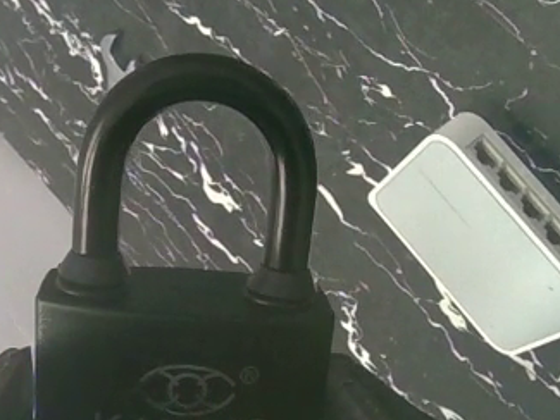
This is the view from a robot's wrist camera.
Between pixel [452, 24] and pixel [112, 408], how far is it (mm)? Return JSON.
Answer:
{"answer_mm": 247}
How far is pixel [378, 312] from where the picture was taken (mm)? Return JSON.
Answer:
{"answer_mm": 466}
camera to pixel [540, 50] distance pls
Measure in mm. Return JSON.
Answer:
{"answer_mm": 301}
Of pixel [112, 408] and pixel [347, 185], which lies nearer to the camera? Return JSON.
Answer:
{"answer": "pixel [112, 408]"}
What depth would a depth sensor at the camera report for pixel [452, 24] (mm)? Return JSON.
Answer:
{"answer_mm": 323}
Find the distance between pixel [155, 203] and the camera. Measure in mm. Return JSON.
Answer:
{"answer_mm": 615}
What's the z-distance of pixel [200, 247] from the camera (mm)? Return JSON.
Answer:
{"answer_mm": 596}
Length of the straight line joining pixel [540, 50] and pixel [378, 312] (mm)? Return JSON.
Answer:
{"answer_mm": 210}
